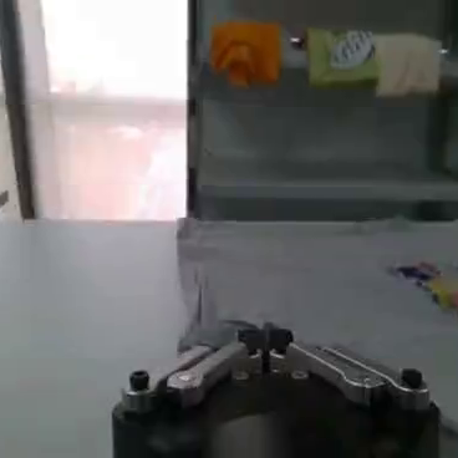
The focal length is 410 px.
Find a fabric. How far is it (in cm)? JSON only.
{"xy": [245, 41], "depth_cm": 105.0}
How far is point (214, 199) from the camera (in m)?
1.54
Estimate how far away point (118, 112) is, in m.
1.64
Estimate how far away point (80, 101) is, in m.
1.62
